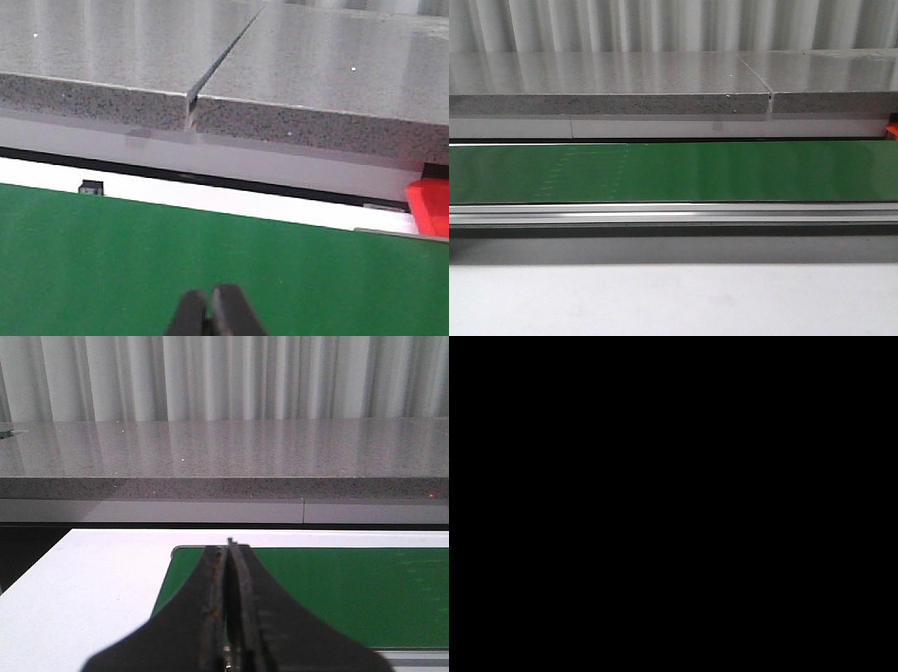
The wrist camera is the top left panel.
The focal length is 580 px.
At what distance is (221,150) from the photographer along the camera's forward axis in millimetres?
569

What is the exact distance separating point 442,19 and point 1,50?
2.513ft

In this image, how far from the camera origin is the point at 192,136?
56.7cm

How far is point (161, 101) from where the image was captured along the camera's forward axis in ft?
1.767

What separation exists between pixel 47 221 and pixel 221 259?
0.372ft

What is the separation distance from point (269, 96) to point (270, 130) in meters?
0.034

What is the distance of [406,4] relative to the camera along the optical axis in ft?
3.547

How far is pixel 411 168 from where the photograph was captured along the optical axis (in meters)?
0.543

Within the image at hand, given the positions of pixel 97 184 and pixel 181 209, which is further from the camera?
pixel 97 184

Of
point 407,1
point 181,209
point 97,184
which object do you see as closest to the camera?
point 181,209

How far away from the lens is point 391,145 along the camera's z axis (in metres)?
0.525

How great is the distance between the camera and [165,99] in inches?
21.15

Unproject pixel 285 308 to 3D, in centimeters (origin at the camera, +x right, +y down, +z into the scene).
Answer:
(3.2, 7.4, 30.4)

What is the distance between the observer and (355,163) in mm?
552

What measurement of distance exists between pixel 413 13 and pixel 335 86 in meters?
0.578

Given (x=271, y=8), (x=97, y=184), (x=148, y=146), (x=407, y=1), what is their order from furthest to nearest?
1. (x=407, y=1)
2. (x=271, y=8)
3. (x=148, y=146)
4. (x=97, y=184)

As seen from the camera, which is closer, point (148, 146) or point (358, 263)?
point (358, 263)

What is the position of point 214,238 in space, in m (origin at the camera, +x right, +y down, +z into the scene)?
(-0.006, 0.044, 0.359)

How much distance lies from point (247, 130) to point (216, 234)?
0.194 meters

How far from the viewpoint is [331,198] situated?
572 millimetres

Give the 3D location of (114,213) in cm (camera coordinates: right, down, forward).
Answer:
(-7.3, 3.0, 37.7)

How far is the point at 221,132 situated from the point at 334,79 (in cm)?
14.9

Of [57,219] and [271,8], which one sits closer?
[57,219]
